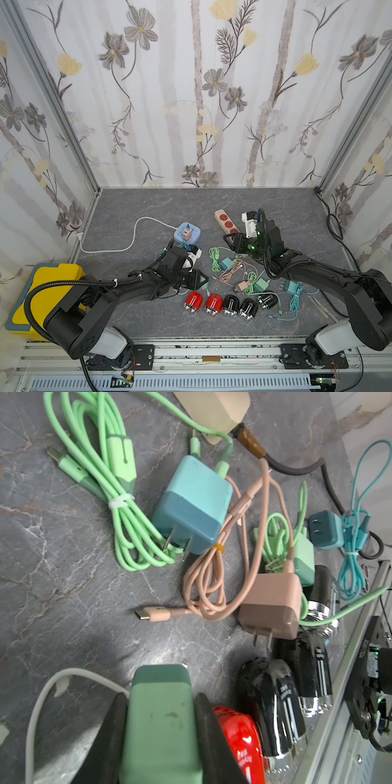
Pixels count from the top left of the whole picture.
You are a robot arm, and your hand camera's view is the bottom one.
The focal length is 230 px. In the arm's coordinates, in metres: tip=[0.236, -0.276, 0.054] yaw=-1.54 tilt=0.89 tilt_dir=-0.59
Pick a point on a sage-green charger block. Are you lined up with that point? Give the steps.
Sage-green charger block: at (159, 740)
Spot straight below the gripper: (163, 707)
Offset right in the image ≈ -0.013 m
Offset up in the image ≈ -0.003 m
Image right, in the arm's axes = (cos(yaw), sin(yaw)) = (cos(-1.54), sin(-1.54)) = (0.031, -1.000)
Image up, in the arm's axes = (-sin(yaw), cos(yaw)) = (1.000, 0.031)
Move = offset right × image right + offset up × image up = -0.013 × (0.031, -1.000) + (-0.003) × (1.000, 0.031) = (-0.003, 0.013) m
Goal = tip + move = (0.236, -0.276) + (-0.003, 0.013) = (0.233, -0.263) m
Length of the move = √((-0.003)² + 0.013²) = 0.013 m
Lined up (within 0.02 m)? 0.013 < 0.02, so yes
